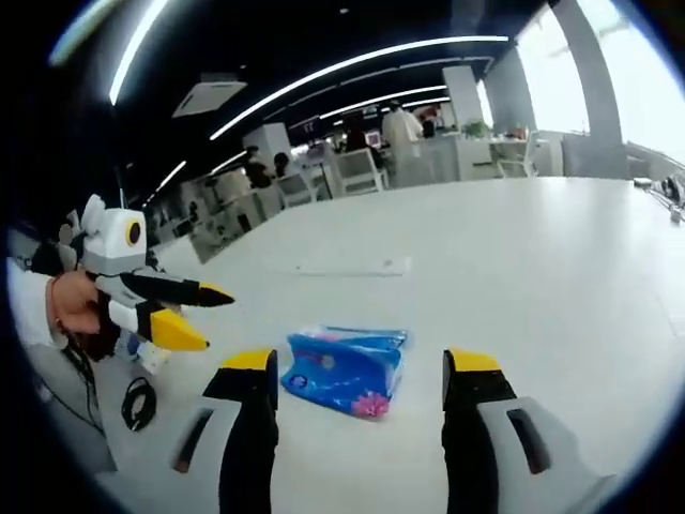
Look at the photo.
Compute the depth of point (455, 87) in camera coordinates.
roughly 3.97 m
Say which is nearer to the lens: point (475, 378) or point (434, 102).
point (475, 378)
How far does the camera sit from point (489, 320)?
roughly 0.23 m
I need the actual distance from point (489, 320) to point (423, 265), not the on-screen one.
roughly 0.16 m
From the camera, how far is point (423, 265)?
roughly 0.37 m
